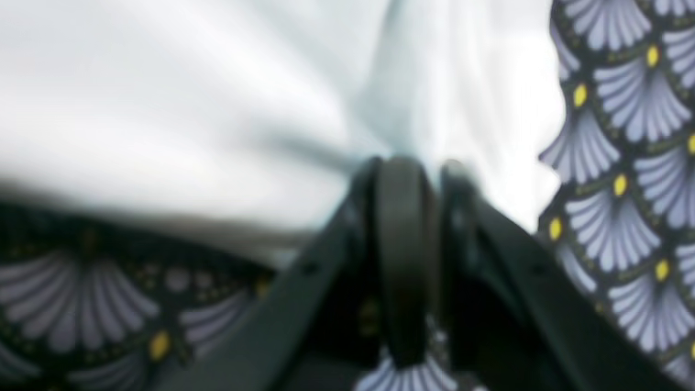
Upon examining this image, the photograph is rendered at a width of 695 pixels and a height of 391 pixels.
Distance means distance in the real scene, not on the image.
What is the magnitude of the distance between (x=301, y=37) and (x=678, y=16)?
11.4cm

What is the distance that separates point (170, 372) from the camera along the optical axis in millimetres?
125

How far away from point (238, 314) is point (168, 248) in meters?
0.022

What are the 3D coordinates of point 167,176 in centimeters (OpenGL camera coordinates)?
(-3.7, 0.4, -11.5)

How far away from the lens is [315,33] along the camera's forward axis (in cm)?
12.1

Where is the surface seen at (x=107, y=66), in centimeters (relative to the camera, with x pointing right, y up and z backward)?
(-4.8, 2.6, -11.5)

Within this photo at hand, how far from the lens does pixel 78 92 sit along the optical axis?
114 millimetres

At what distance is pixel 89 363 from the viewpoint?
0.122 meters

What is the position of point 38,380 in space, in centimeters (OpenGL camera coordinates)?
(-6.8, -4.2, -12.1)

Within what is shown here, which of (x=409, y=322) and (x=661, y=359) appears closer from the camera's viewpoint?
(x=409, y=322)

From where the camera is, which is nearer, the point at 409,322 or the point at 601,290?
the point at 409,322

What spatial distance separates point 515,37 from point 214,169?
79mm

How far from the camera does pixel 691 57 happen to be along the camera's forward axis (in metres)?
0.143

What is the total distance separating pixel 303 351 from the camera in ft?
0.224

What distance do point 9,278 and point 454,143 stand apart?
10.3 cm

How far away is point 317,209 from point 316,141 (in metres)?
0.016

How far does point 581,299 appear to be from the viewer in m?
0.070

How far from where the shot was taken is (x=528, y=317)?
0.069 metres

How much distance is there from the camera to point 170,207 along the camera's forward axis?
0.377 ft

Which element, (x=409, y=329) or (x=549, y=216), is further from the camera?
(x=549, y=216)
